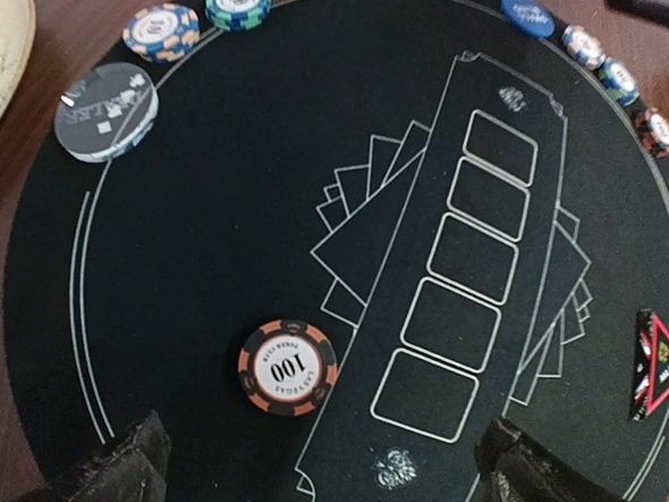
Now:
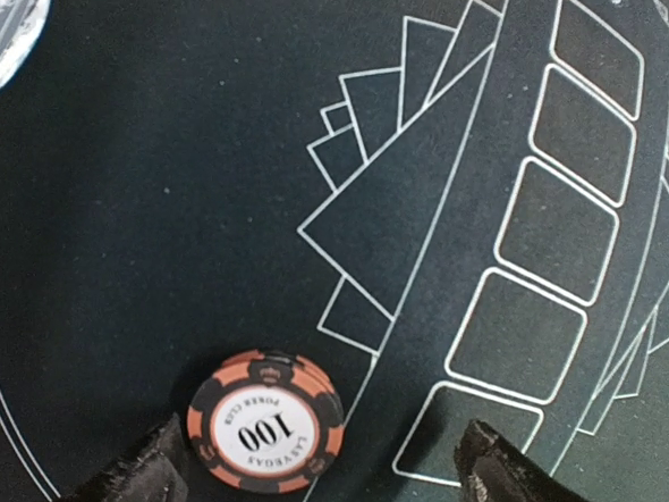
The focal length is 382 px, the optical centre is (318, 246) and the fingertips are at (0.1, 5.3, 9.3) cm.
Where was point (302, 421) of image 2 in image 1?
[311, 359]
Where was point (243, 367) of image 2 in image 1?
[277, 323]
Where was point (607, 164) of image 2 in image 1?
[505, 215]
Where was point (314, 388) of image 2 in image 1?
[320, 337]
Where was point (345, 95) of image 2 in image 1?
[337, 180]
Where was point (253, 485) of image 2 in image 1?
[277, 409]
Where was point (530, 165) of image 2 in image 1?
[448, 217]
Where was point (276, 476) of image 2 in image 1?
[293, 401]
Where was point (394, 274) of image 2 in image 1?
[365, 279]
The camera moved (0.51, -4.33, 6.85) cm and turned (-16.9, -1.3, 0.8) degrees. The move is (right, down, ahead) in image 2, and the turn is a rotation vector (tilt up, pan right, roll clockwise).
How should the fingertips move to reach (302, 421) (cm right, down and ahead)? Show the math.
Same point in image 1: (311, 359)
Lens distortion: significant, but it mostly cancels in the depth
With the camera's turn undone = (311, 359) rotated by (16.9, 1.3, -0.8) degrees = (321, 243)
Parallax in y = 243 - 421 = -178 px
Pixels from centre = 243 - 246 = -3 px
Depth = (focal length × move down - pixels from centre × move ahead) / parallax = (382 × (-4.33) - (-3) × 6.85) / (-178) = (-1654.06 - (-20.55)) / (-178) = -1633.51 / (-178) = 9.2 cm
Right of the camera ≈ -0.4 cm
Down from the camera ≈ 4.5 cm
Offset = (right, down, depth) - fingertips = (-0.4, 4.5, 9.2) - (0.1, 5.3, 9.3) = (-0.5, -0.8, -0.1) cm
Would the fingertips close on that exact spot? yes
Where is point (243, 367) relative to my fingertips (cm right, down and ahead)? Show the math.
Same point in image 1: (277, 323)
Lens distortion: small
With the camera's turn undone = (277, 323) rotated by (16.9, 1.3, -0.8) degrees = (287, 210)
Parallax in y = 210 - 367 = -157 px
Pixels from centre = 210 - 246 = -36 px
Depth = (focal length × move down - pixels from centre × move ahead) / parallax = (382 × (-4.33) - (-36) × 6.85) / (-157) = (-1654.06 - (-246.6)) / (-157) = -1407.46 / (-157) = 9.0 cm
Right of the camera = (x - centre x) × depth / focal length = (243 - 318) × 9.0 / 382 = -1.8 cm
Down from the camera = (y - centre y) × depth / focal length = (367 - 246) × 9.0 / 382 = 2.9 cm
Offset = (right, down, depth) - fingertips = (-1.8, 2.9, 9.0) - (0.1, 5.3, 9.3) = (-1.9, -2.4, -0.3) cm
Would the fingertips close on that exact spot? no
